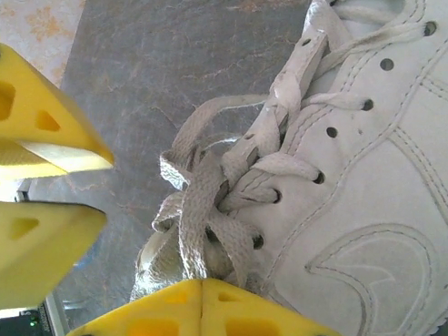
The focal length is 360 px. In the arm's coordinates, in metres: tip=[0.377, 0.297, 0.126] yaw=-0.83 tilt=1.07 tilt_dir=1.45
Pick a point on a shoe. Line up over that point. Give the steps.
Shoe: pixel (347, 208)
Spot straight below the gripper: (385, 281)
Error right in the image ≈ 0.025 m (measured parallel to the ground, though from here the point appears left of the landing spot)
Error up in the image ≈ 0.023 m
Image right, in the arm's axes = (cos(yaw), sin(yaw)) = (cos(-0.83), sin(-0.83)) = (0.675, -0.738)
Image up, in the arm's axes = (-sin(yaw), cos(yaw)) = (0.738, 0.675)
Move = error right × image right + error up × image up = 0.025 × (0.675, -0.738) + 0.023 × (0.738, 0.675) = (0.034, -0.003) m
Goal = tip + move = (0.377, 0.297) + (0.034, -0.003) = (0.411, 0.294) m
Length of the move = √(0.034² + (-0.003)²) = 0.034 m
Lined up before moving (within 0.02 m)? 0.034 ≥ 0.02, so no
